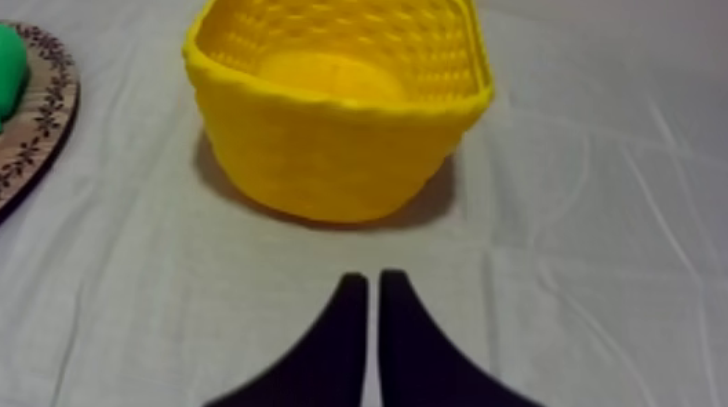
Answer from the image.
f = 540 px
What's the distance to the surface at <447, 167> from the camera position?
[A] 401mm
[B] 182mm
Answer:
[A] 401mm
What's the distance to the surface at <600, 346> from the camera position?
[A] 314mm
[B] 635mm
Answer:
[A] 314mm
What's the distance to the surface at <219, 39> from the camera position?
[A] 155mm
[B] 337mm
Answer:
[B] 337mm
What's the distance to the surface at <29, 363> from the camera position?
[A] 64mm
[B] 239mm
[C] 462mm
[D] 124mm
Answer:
[B] 239mm
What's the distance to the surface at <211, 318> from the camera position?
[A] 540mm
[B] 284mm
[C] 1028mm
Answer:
[B] 284mm
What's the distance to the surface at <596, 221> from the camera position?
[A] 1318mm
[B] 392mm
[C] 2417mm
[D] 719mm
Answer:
[B] 392mm
